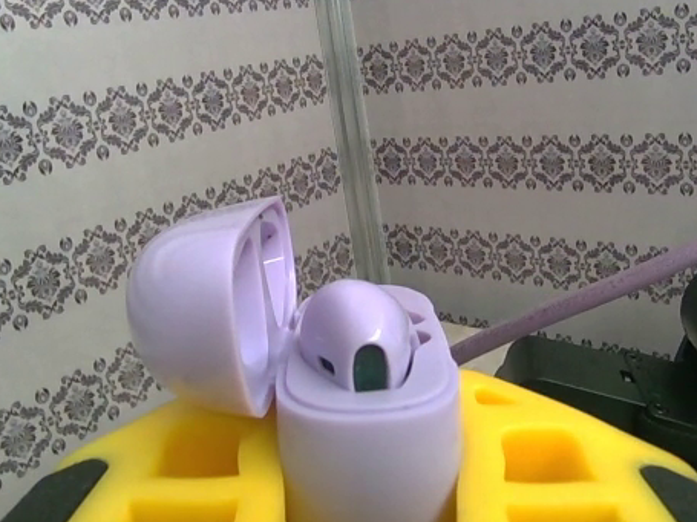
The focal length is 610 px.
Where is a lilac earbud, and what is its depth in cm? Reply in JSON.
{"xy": [356, 339], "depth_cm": 6.4}
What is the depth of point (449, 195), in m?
0.836
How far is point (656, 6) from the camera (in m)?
0.616
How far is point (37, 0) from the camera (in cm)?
56.1
